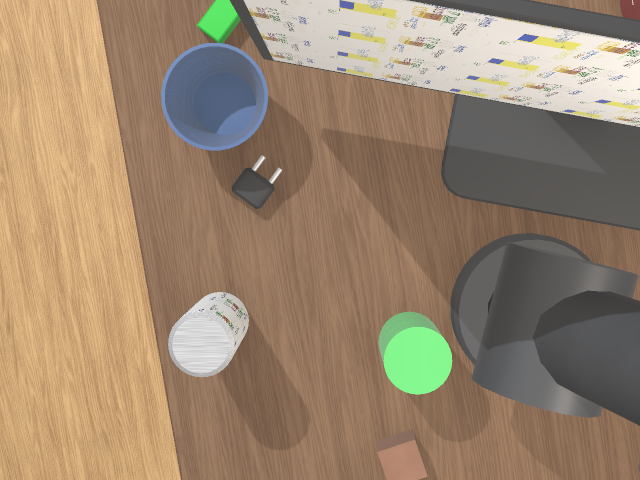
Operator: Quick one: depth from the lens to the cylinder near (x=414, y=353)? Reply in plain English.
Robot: The cylinder near (x=414, y=353) sits about 782 mm away.
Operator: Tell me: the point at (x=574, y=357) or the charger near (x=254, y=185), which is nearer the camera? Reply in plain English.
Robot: The point at (x=574, y=357).
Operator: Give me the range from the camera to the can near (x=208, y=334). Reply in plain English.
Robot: It's 738 mm away.
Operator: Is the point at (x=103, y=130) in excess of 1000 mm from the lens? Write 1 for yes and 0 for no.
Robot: 1
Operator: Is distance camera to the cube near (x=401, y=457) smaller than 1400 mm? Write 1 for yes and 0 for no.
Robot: 1
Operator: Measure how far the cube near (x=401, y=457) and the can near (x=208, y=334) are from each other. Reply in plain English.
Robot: I'd say 227 mm.
